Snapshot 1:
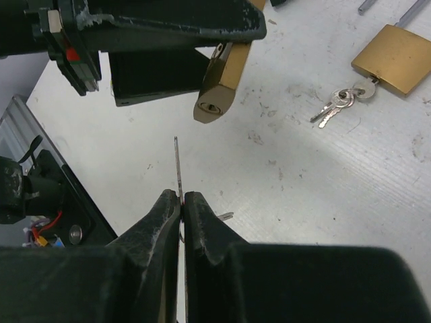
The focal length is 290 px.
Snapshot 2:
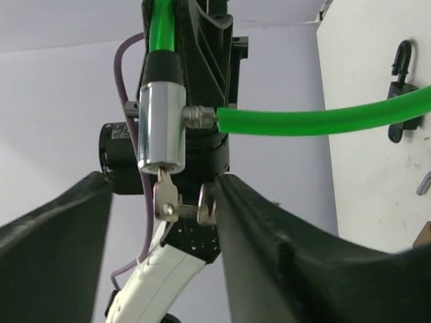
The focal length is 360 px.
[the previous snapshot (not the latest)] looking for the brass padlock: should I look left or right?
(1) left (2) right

(2)

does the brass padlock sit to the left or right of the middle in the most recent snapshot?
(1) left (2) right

(2)

